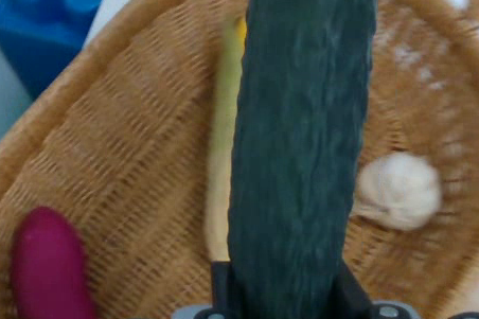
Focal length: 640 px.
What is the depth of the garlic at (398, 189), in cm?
39.6
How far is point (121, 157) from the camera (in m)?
0.452
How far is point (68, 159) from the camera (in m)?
0.434
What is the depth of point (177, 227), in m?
0.437
